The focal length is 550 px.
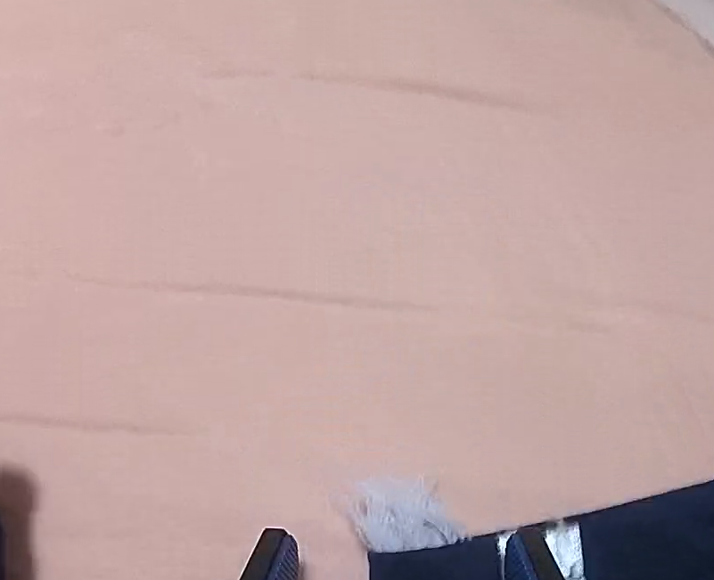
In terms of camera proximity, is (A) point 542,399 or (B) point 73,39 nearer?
(A) point 542,399

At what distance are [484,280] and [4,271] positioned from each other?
17.3 cm

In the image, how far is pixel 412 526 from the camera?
4.98 inches

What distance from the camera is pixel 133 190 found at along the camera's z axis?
0.664 ft

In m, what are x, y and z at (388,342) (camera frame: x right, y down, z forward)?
(0.009, 0.016, 0.166)

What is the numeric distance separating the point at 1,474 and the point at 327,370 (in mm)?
98

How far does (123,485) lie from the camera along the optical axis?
0.123 meters

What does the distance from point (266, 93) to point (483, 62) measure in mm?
156

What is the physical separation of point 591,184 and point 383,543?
0.683 ft

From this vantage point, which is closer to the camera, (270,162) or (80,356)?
(80,356)

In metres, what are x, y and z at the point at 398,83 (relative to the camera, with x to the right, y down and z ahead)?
(0.021, -0.118, 0.293)

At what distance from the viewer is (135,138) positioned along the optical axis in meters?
0.227

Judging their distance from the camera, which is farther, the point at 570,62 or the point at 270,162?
the point at 570,62

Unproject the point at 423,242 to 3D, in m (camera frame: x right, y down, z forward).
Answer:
(0.024, -0.018, 0.201)

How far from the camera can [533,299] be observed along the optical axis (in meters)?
0.189

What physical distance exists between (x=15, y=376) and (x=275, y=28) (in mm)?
279

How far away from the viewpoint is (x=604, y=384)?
0.551ft

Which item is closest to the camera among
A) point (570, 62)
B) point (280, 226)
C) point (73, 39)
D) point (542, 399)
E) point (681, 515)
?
point (681, 515)

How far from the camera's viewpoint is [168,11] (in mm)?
352

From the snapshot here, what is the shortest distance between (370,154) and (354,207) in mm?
40

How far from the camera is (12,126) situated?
0.769 ft

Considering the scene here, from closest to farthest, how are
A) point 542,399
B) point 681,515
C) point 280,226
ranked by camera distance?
point 681,515 < point 542,399 < point 280,226

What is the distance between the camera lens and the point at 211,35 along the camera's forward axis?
31.9 centimetres
